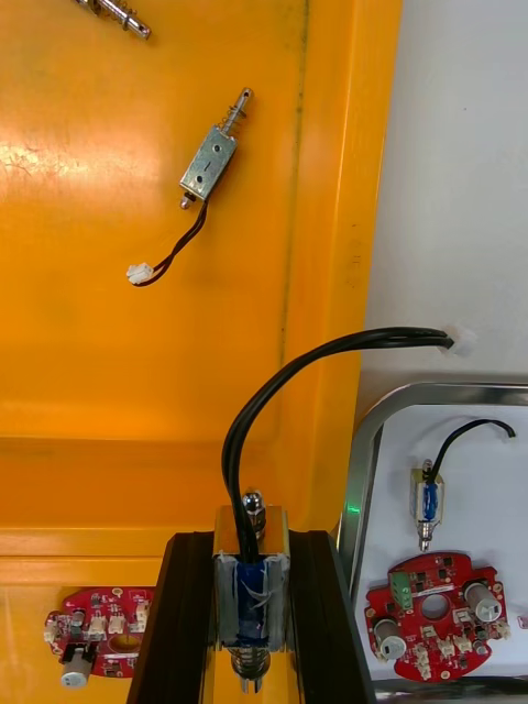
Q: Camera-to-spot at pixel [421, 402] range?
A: 21.5cm
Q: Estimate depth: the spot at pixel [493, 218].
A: 22.2cm
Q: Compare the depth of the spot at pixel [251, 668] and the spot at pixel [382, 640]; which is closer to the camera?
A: the spot at pixel [251, 668]
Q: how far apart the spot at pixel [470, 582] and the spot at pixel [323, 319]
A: 22.9cm
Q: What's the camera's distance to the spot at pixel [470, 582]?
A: 27.5cm
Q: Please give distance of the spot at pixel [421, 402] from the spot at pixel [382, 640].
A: 16.3cm
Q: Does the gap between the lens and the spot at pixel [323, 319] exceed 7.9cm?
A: yes
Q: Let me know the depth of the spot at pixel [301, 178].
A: 20.4cm
